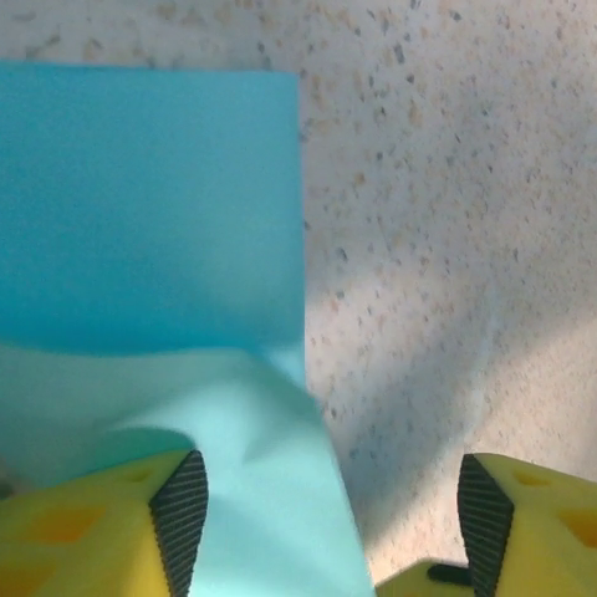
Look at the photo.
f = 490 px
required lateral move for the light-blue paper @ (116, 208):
left
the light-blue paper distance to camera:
8 cm
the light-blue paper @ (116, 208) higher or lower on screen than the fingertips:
higher
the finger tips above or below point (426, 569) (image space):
above
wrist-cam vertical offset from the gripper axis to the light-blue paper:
up 5 cm
